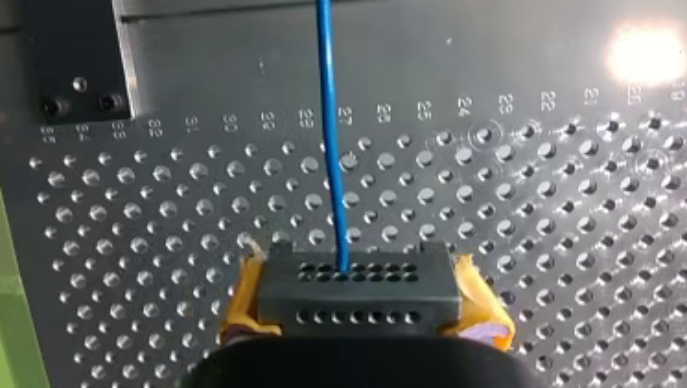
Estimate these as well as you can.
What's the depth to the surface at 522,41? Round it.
About 26 centimetres from the camera.
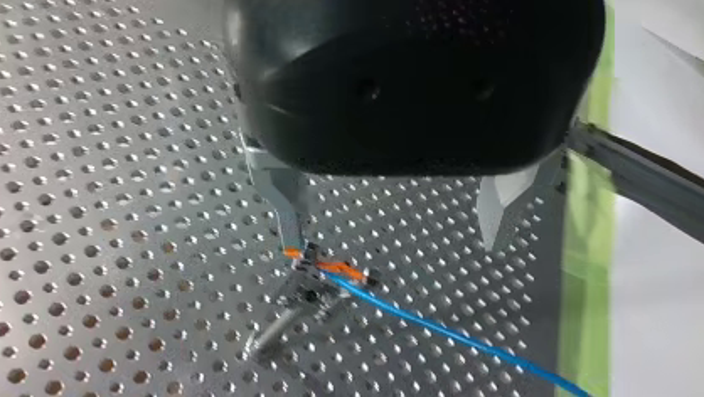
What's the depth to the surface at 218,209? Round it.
About 36 centimetres from the camera.
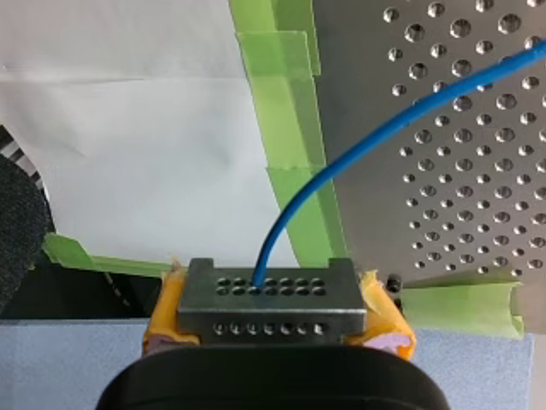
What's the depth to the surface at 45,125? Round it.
About 42 centimetres from the camera.
